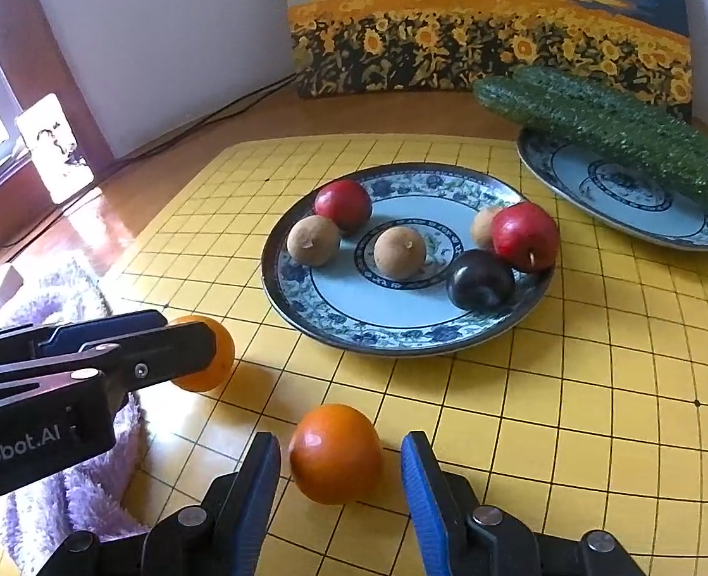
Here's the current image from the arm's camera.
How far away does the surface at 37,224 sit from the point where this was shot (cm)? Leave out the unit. 42.1
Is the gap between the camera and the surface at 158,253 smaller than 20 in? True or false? True
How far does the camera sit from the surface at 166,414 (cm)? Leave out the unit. 16.0
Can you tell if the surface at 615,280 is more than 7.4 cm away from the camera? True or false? True
